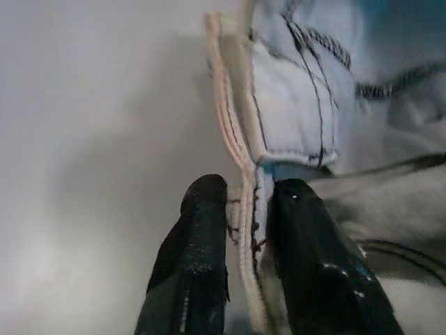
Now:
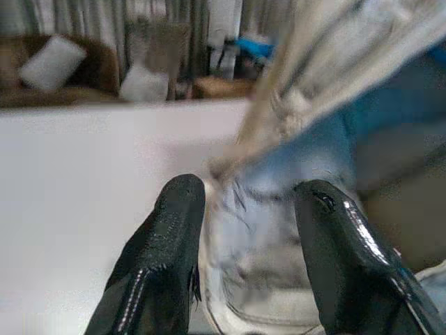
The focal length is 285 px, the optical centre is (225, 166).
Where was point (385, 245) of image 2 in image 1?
on the gripper
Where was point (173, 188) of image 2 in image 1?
on the gripper
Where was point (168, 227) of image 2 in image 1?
on the gripper
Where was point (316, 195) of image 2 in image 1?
on the gripper
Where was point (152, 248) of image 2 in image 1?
on the gripper
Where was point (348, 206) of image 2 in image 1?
on the gripper
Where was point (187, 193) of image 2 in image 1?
on the gripper
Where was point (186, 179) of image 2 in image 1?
on the gripper
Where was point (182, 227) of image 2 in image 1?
on the gripper
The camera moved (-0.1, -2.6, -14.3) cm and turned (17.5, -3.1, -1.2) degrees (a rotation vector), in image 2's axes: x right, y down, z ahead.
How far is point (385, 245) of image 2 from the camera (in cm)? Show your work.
Match in image 1: it moves with the camera, so can't triangulate
Depth ≈ 6.4 cm
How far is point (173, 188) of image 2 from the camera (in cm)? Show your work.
Match in image 1: it moves with the camera, so can't triangulate
Depth ≈ 8.1 cm
